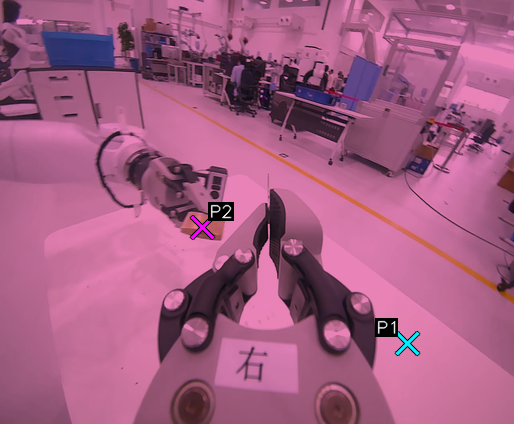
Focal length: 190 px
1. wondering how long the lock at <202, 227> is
4.5 cm
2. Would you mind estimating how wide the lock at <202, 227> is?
2.7 cm
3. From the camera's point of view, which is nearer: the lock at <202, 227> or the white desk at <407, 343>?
the lock
